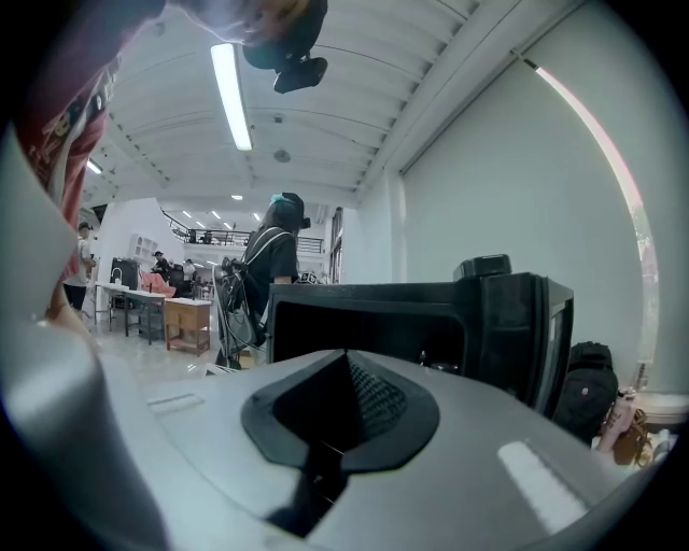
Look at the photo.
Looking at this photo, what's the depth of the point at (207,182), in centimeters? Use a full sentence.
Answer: The point at (207,182) appears at a camera distance of 220.7 cm.
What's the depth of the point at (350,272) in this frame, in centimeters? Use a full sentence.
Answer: Relative to the camera, the point at (350,272) sits at a depth of 307.4 cm.
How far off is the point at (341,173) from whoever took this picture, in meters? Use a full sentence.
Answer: The z-distance from the camera to the point at (341,173) is 2.477 m.
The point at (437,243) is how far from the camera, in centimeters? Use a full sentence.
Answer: The camera sees the point at (437,243) at a depth of 132.9 cm.
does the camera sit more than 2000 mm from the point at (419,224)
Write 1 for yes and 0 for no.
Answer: 0
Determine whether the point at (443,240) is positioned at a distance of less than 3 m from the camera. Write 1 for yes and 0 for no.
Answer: 1
